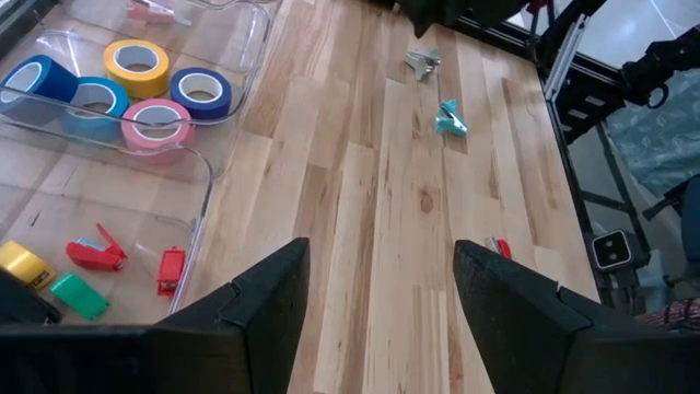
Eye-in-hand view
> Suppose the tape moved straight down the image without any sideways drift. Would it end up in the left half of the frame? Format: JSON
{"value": "yes"}
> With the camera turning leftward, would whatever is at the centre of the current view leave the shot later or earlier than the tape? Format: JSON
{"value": "earlier"}
